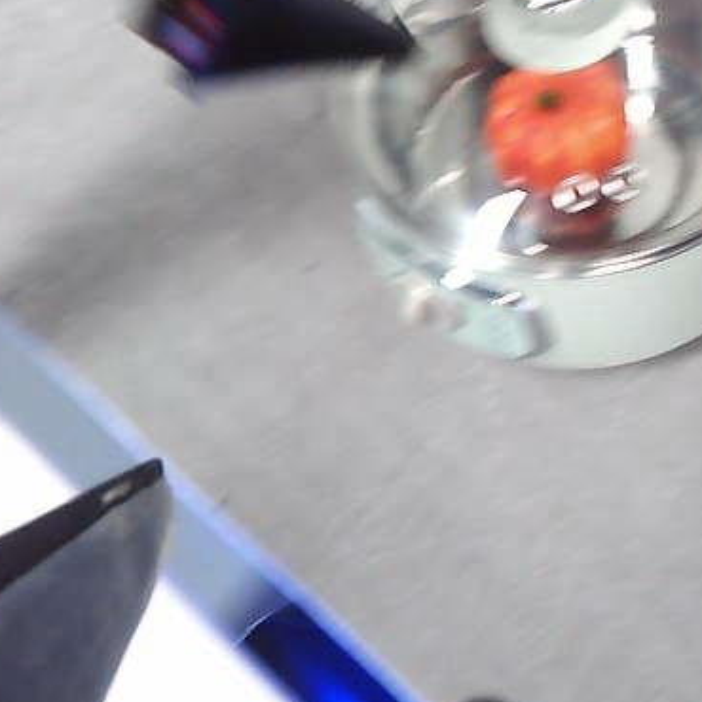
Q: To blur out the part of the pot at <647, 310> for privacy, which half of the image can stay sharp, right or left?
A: left
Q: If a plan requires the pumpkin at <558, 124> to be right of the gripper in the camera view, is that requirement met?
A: yes
